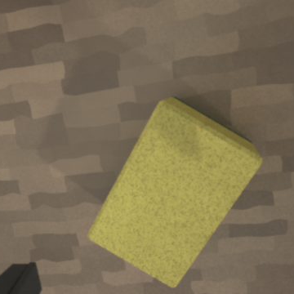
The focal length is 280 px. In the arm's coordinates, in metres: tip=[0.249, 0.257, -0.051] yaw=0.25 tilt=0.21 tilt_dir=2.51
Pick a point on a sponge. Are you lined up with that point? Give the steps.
Sponge: pixel (174, 190)
Where the gripper would land: (185, 217)
Gap right in the image ≈ -0.006 m
Gap up in the image ≈ 0.014 m
Image right, in the arm's axes = (cos(yaw), sin(yaw)) = (cos(0.25), sin(0.25)) = (0.969, 0.247)
Image up, in the arm's axes = (-sin(yaw), cos(yaw)) = (-0.247, 0.969)
Move = gap right × image right + gap up × image up = -0.006 × (0.969, 0.247) + 0.014 × (-0.247, 0.969) = (-0.009, 0.012) m
Target = tip + move = (0.249, 0.257) + (-0.009, 0.012) = (0.240, 0.269) m
Length of the move = √((-0.009)² + 0.012²) = 0.015 m
Lined up (within 0.02 m)? 0.015 < 0.02, so yes
